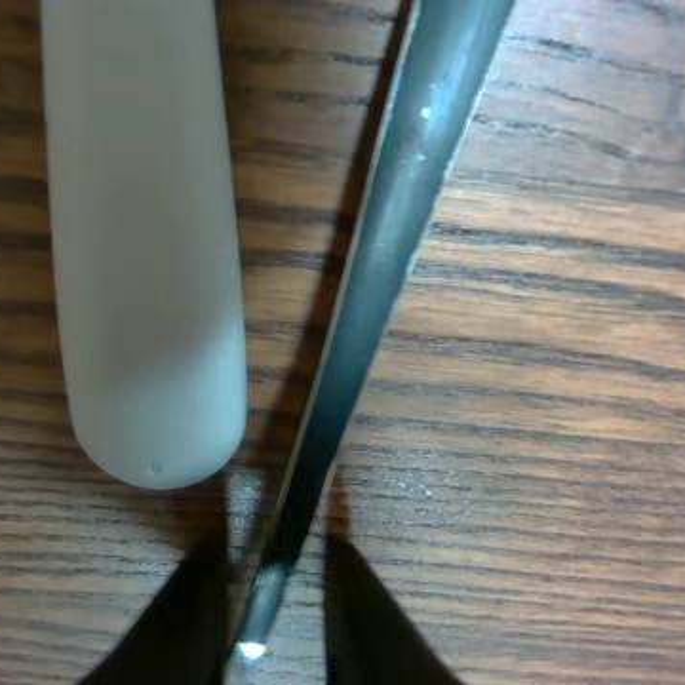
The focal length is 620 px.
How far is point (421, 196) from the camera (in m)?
0.072
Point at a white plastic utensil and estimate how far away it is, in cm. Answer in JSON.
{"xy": [137, 141], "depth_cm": 6.7}
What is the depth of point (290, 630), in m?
0.102
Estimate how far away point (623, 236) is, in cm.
7.5
